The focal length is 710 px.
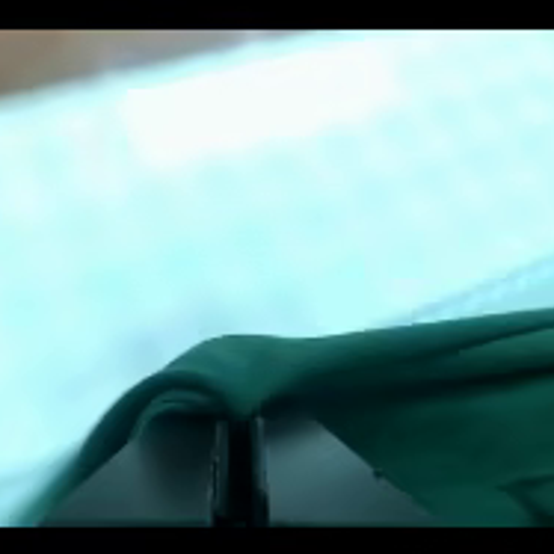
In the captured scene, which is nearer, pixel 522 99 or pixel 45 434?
pixel 45 434

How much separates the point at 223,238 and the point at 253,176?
0.08 meters

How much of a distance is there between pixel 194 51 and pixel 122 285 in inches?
11.01

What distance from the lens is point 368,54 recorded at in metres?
0.81

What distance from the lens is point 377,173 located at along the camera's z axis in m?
0.76

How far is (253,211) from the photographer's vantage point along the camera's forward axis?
705 millimetres

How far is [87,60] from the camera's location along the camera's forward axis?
72.1cm

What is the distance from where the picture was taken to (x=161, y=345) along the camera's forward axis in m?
0.62

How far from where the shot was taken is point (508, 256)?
736mm

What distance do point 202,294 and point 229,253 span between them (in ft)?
0.17

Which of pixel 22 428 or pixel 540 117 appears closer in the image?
pixel 22 428

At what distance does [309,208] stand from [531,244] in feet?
0.77

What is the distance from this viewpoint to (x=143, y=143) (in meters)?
0.70

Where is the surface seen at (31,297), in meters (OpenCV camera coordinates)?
(-0.214, 0.018, 0.612)

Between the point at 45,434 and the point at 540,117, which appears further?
the point at 540,117

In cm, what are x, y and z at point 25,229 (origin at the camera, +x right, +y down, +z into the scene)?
(-23.0, -4.3, 64.1)

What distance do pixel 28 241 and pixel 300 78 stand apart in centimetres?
34.3

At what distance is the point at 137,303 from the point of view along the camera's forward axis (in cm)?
63.4

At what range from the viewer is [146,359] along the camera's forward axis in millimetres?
610

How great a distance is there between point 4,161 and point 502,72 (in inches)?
22.12

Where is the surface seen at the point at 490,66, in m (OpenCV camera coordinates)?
(0.247, -0.244, 0.840)
